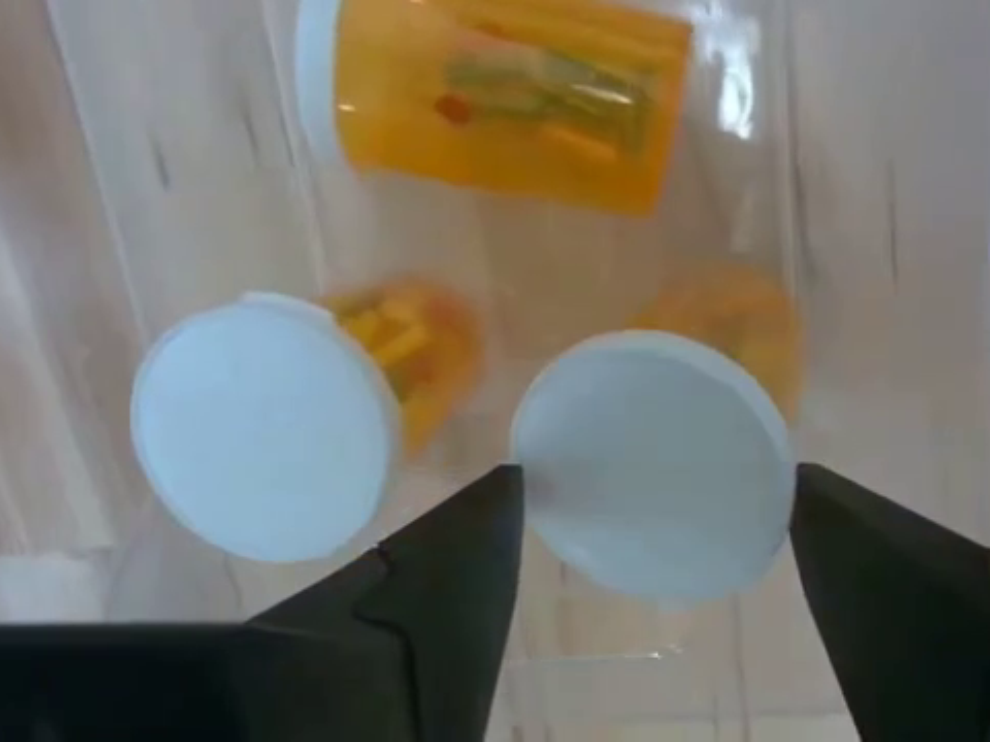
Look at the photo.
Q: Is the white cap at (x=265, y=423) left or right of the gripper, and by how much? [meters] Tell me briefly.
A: Around 0.065 m to the left.
